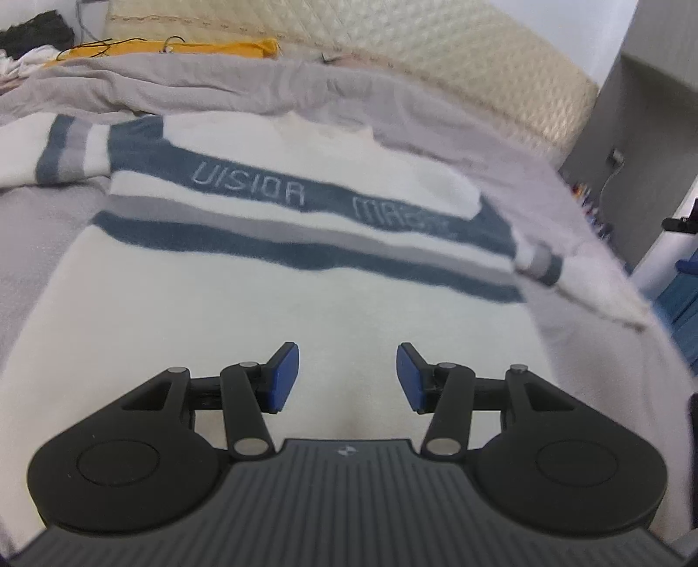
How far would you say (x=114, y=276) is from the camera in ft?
0.654

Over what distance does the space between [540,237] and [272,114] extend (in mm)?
589

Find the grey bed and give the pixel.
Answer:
(26, 227)

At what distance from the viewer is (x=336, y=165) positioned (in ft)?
1.466

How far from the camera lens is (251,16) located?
2.274 ft

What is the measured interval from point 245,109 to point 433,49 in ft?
2.183

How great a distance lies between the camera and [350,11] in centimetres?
73.5

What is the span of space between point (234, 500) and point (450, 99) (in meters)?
1.141

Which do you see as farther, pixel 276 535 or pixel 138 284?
pixel 138 284

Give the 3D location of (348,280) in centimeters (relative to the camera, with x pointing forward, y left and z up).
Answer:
(27.8, 0.1, -0.6)

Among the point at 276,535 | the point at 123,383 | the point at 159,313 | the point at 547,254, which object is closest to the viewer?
the point at 276,535

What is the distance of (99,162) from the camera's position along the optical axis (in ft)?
0.908

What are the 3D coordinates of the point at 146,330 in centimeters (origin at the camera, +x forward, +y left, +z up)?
(18.3, 13.4, -3.8)

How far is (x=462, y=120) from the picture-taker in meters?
0.707

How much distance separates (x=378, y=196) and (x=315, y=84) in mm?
364

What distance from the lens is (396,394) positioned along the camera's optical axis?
0.708 ft

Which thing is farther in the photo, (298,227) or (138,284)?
(298,227)

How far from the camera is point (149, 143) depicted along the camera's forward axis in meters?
0.337
